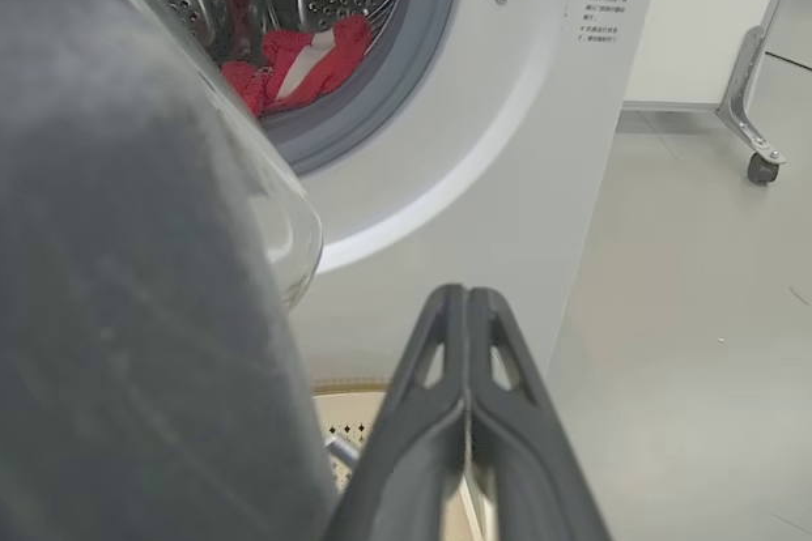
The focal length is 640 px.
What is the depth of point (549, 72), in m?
0.408
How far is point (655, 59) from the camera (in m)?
1.099
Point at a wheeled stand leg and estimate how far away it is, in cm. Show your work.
Position in the image: (765, 157)
Edges: (737, 56), (758, 183)
Size in pixels = √((758 − 737)² + (183 − 56)²) = 129 px
Real size ≈ 23.2 cm
Distance = focal length × real size ÷ size in pixels = 640 × 23.2 ÷ 129 = 115.1 cm
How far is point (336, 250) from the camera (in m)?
0.471
